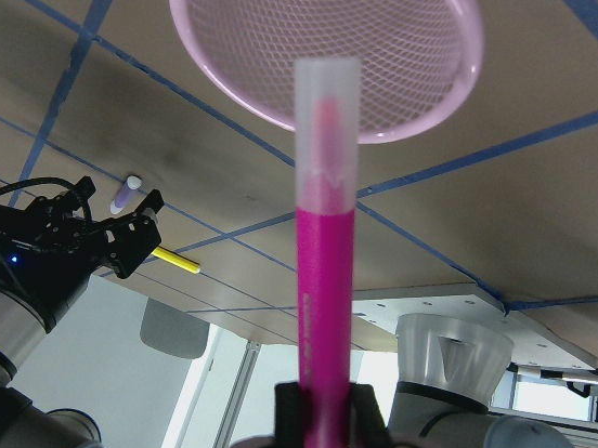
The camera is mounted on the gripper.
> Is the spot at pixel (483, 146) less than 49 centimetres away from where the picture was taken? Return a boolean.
True
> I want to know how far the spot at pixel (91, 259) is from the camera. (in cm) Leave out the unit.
46
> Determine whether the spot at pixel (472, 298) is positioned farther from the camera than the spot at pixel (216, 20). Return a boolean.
True
